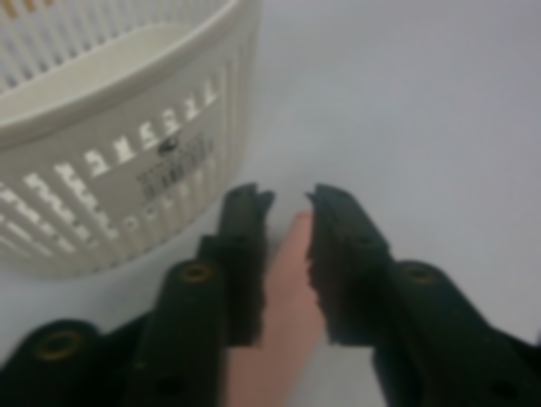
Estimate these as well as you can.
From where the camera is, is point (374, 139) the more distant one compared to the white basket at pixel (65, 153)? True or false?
true
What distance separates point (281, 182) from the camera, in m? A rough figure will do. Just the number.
0.19
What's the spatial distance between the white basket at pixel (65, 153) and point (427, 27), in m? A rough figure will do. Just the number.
0.26
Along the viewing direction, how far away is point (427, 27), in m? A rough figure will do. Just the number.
0.26
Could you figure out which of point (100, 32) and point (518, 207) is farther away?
point (100, 32)
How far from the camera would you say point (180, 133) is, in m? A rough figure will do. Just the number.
0.11
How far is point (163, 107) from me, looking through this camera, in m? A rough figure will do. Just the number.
0.10
